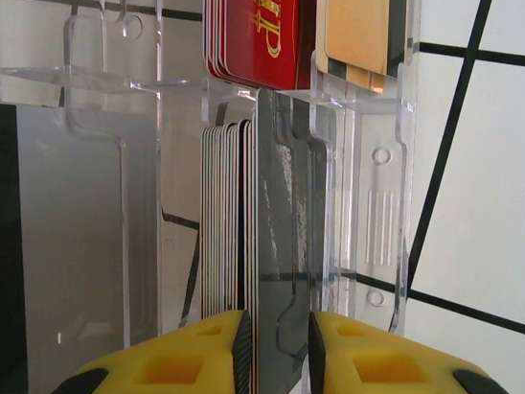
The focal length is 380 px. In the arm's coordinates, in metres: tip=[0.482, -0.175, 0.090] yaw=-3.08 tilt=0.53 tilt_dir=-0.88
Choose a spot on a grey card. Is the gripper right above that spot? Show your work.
Grey card: at (281, 247)
Going straight down, the gripper lands at: (289, 316)
Error right in the picture: about -0.003 m
Error up in the picture: about 0.018 m
Picture right, in the arm's axes = (cos(yaw), sin(yaw)) = (cos(-3.08), sin(-3.08)) = (-0.998, -0.062)
Picture up, in the arm's axes = (-sin(yaw), cos(yaw)) = (0.062, -0.998)
Move = error right * picture right + error up * picture up = -0.003 * (-0.998, -0.062) + 0.018 * (0.062, -0.998) = (0.004, -0.018) m
Goal = tip + move = (0.482, -0.175) + (0.004, -0.018) = (0.486, -0.193) m
Length of the move = sqrt(0.004^2 + (-0.018)^2) = 0.018 m
Lined up (within 0.02 m)? 0.018 < 0.02, so yes
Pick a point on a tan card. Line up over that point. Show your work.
Tan card: at (357, 11)
Going straight down, the gripper lands at: (289, 316)
Error right in the picture: about 0.015 m
Error up in the picture: about 0.090 m
Picture right, in the arm's axes = (cos(yaw), sin(yaw)) = (cos(-3.08), sin(-3.08)) = (-0.998, -0.062)
Picture up, in the arm's axes = (-sin(yaw), cos(yaw)) = (0.062, -0.998)
Move = error right * picture right + error up * picture up = 0.015 * (-0.998, -0.062) + 0.090 * (0.062, -0.998) = (-0.009, -0.091) m
Goal = tip + move = (0.482, -0.175) + (-0.009, -0.091) = (0.473, -0.266) m
Length of the move = sqrt((-0.009)^2 + (-0.091)^2) = 0.091 m
Lined up already (within 0.02 m)? 0.091 >= 0.02, so no
